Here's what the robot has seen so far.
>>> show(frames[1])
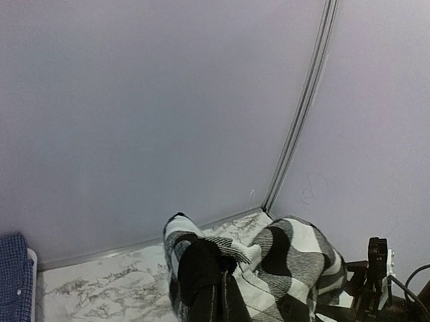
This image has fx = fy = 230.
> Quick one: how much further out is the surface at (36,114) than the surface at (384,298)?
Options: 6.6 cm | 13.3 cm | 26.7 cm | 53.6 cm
13.3 cm
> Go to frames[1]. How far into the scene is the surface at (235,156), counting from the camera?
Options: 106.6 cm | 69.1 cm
69.1 cm
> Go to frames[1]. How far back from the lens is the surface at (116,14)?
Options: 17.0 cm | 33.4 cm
33.4 cm
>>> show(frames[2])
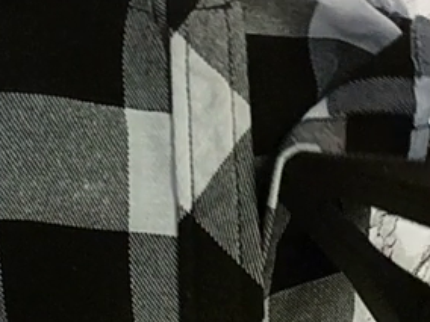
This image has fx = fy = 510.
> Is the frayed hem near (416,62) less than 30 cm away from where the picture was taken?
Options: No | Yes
Yes
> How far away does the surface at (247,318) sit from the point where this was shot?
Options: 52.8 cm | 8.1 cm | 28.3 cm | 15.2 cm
15.2 cm
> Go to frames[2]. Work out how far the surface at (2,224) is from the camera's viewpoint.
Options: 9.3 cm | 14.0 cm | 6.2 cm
14.0 cm
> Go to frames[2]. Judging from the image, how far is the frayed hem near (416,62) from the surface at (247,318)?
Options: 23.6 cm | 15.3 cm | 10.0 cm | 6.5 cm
10.0 cm
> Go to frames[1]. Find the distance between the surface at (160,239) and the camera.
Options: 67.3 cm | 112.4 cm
67.3 cm
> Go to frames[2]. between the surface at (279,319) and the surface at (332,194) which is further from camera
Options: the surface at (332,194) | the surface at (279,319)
the surface at (279,319)
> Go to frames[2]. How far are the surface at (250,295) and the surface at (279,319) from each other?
3.4 cm.
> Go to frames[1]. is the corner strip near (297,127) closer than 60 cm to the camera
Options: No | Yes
No
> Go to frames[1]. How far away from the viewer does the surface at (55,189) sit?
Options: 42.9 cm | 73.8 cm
42.9 cm
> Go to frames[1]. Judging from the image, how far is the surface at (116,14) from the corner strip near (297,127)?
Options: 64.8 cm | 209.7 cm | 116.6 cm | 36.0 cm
64.8 cm
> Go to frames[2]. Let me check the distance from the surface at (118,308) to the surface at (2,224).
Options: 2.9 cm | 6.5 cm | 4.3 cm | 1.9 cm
4.3 cm
